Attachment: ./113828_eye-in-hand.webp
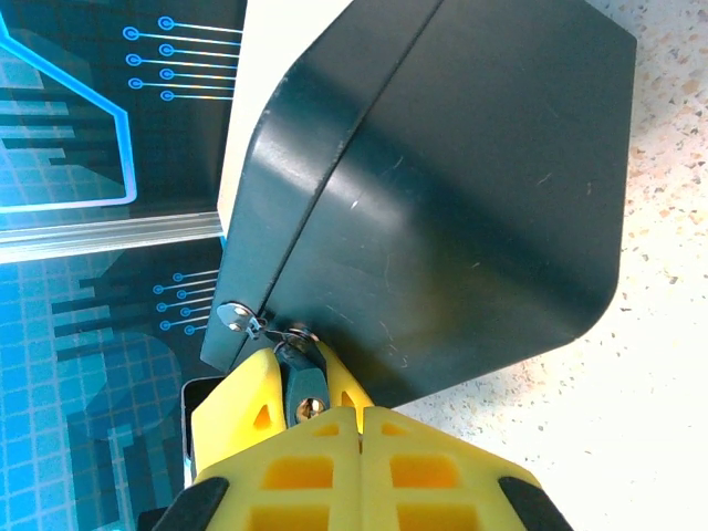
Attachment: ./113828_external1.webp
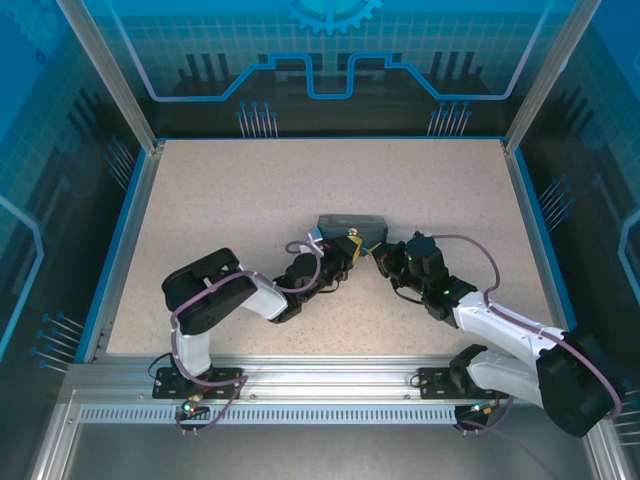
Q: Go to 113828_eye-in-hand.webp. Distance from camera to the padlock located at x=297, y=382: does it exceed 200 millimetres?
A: No
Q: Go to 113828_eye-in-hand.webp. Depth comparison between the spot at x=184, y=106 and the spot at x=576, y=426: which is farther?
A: The spot at x=184, y=106
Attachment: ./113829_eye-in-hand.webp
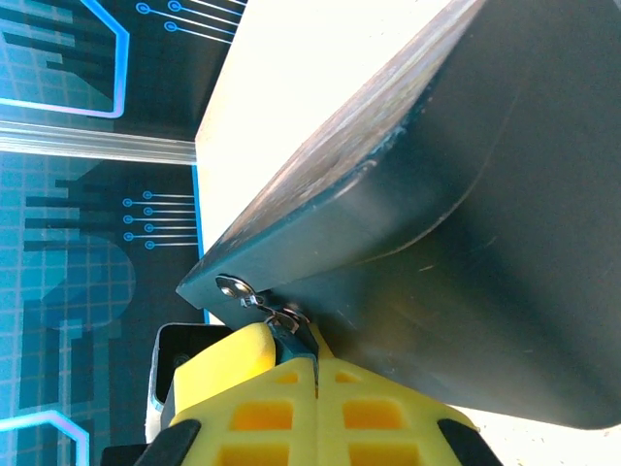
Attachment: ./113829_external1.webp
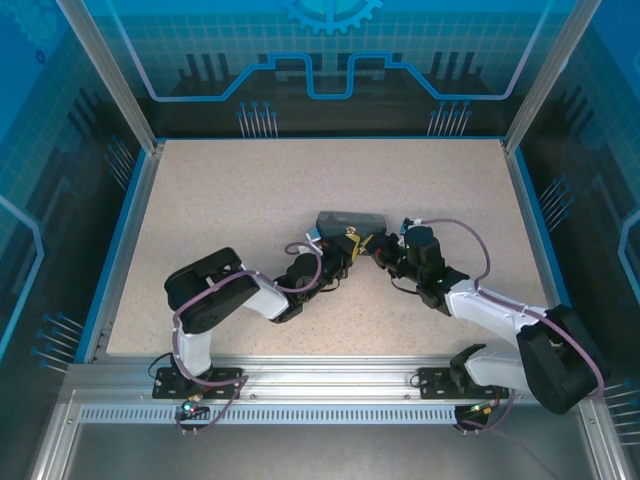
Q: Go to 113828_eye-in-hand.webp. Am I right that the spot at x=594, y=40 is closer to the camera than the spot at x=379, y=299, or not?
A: No
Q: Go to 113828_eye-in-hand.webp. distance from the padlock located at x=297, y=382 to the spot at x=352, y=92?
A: 74 millimetres
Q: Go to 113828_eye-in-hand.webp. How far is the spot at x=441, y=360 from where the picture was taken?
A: 111 millimetres
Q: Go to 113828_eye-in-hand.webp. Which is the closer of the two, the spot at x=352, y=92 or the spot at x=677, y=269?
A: The spot at x=352, y=92
